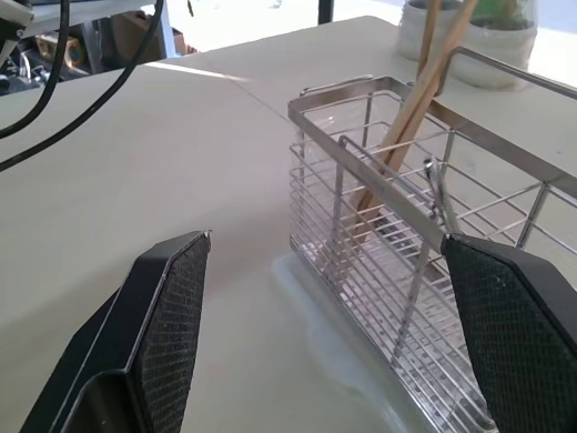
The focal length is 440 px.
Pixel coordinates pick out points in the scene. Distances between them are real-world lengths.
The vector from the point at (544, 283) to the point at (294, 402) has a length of 229mm.
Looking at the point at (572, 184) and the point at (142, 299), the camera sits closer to the point at (142, 299).
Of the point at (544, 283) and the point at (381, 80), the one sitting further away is the point at (381, 80).
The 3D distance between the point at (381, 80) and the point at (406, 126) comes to 44mm.
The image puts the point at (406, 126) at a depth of 281mm.
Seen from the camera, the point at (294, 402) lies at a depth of 274mm.
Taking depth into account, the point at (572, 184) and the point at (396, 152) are 99mm apart.
